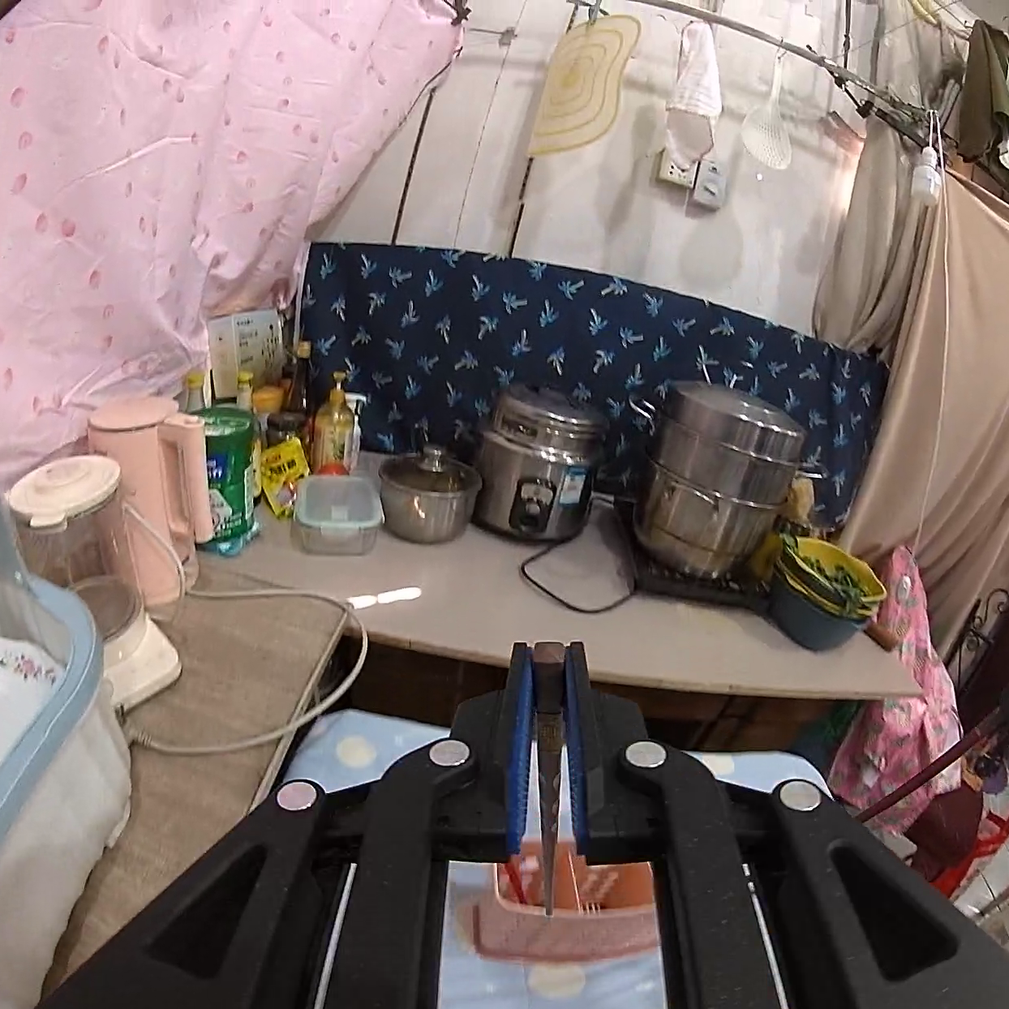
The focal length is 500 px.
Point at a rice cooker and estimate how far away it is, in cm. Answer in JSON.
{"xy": [539, 440], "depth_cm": 86.4}
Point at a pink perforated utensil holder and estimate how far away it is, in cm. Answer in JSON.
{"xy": [603, 916], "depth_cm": 26.6}
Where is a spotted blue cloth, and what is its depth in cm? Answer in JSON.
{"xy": [427, 331], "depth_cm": 103.6}
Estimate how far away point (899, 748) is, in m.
0.822
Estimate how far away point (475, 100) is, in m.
0.866
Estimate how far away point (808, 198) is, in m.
0.981
